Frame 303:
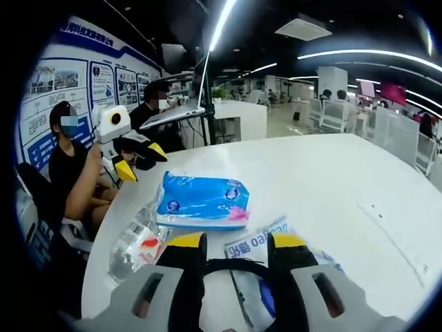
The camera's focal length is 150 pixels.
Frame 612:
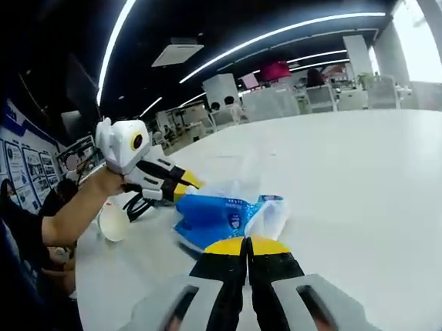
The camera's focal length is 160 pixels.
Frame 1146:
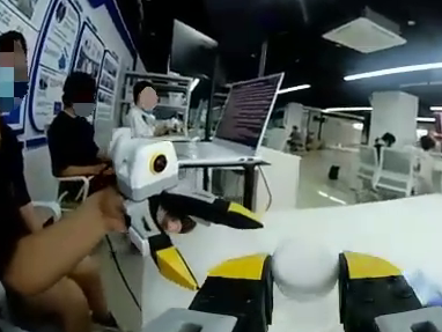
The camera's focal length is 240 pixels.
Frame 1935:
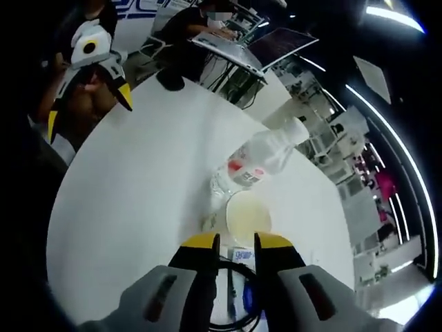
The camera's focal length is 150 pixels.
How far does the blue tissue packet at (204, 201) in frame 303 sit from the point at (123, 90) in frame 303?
2.977 metres
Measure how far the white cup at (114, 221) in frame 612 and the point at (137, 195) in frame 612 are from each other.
0.167 metres
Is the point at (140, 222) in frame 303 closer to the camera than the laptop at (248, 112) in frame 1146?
yes
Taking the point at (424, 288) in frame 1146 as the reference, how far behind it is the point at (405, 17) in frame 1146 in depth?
1.920 metres
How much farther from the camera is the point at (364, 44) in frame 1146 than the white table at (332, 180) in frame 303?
2.692 metres
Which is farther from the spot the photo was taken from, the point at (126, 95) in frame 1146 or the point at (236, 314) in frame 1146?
the point at (126, 95) in frame 1146
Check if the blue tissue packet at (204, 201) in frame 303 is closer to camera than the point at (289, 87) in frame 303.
yes
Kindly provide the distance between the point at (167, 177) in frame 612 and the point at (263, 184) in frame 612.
0.173 metres
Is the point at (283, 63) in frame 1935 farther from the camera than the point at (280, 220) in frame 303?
yes
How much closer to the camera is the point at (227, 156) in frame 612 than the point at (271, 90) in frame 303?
4.346 metres
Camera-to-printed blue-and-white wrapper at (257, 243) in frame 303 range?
0.178 metres
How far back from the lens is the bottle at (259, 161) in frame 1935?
0.178 metres
